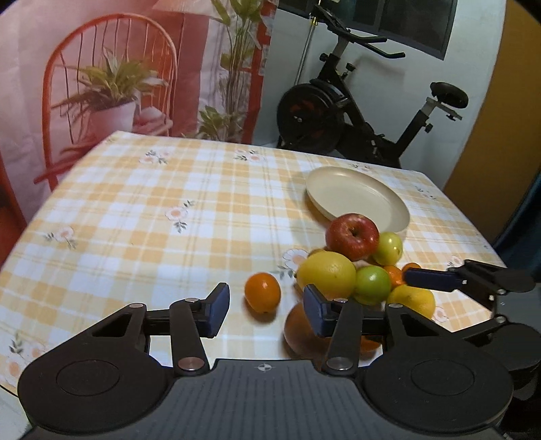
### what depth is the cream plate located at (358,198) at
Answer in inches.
17.5 inches

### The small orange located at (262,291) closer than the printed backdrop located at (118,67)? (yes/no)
yes

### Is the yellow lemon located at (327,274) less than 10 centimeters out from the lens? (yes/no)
no

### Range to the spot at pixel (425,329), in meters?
0.072 meters

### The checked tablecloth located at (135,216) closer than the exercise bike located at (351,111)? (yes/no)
yes

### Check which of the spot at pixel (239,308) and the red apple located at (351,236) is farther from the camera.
the red apple located at (351,236)

